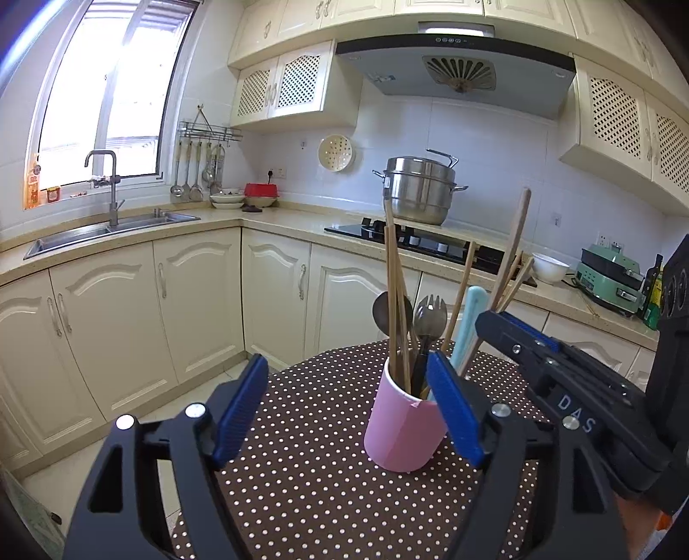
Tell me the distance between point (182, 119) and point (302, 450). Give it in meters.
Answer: ~1.689 m
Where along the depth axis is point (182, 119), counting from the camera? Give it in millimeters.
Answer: ~1080 mm
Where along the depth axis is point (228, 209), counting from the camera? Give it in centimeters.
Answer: ~140.8 cm
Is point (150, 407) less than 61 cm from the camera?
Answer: No
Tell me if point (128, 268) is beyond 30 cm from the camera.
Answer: Yes
